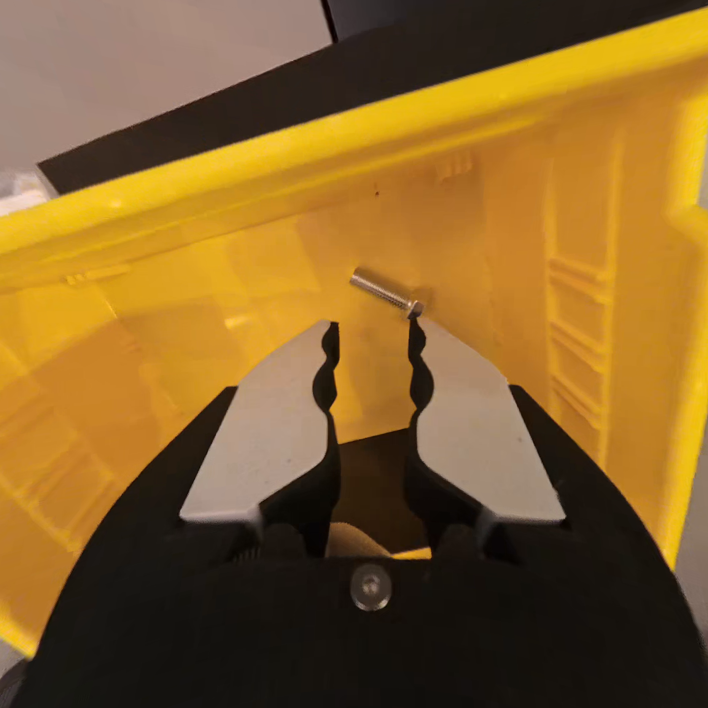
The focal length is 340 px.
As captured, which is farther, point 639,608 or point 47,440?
point 47,440

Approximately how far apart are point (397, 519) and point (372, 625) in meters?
0.114

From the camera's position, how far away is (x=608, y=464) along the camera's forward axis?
11.5cm

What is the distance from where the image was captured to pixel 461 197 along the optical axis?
0.148 meters

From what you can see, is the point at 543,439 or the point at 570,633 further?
the point at 543,439

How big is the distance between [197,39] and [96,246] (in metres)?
0.100

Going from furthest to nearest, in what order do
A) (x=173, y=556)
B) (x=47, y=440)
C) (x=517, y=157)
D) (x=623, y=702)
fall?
(x=47, y=440)
(x=517, y=157)
(x=173, y=556)
(x=623, y=702)

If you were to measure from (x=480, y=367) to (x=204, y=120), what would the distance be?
0.144 meters

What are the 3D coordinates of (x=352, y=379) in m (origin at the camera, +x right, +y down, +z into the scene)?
(0.000, 0.014, 0.189)

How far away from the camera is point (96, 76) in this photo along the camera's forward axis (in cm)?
13.4

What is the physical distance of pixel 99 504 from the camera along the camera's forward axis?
0.148 meters

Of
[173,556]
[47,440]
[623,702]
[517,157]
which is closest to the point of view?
[623,702]

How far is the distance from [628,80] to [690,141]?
20mm

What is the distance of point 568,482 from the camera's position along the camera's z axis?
0.214ft

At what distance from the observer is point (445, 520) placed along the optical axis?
0.224 ft

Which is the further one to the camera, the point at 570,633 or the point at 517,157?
the point at 517,157

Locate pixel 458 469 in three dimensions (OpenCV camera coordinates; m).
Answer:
(0.022, 0.024, 0.069)

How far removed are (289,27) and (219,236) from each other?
83 mm

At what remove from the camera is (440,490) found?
6.6cm

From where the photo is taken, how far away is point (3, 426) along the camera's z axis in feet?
0.402

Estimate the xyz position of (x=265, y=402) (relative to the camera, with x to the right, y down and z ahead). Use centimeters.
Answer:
(-2.2, 1.2, 8.8)

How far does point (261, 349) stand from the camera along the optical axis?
0.182 m

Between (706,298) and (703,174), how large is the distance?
0.135m
